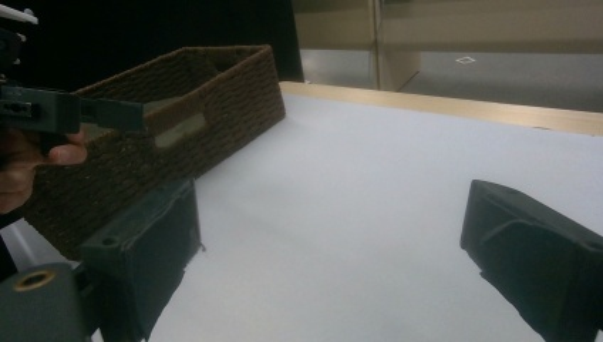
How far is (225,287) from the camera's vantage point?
11.40 inches

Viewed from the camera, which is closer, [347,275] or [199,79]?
[347,275]

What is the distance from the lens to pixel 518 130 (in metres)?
0.39

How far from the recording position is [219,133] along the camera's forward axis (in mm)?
459

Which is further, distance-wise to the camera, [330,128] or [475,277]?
[330,128]

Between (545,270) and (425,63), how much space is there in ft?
8.49

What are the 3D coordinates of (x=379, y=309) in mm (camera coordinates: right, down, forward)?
(62, 110, 243)

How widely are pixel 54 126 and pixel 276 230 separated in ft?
0.71

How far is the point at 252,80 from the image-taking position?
47.5 cm

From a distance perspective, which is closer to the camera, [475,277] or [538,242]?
[538,242]

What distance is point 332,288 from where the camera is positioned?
266 millimetres

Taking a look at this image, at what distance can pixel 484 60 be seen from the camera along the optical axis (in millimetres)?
2177

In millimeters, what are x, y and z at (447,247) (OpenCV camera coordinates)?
(131, 68, 276)

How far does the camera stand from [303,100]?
1.936ft

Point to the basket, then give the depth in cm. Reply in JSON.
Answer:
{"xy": [177, 121], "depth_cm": 39.8}

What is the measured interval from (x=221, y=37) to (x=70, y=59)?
1.869ft

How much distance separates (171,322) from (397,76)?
6.726 feet

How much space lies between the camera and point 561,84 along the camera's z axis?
1741 millimetres
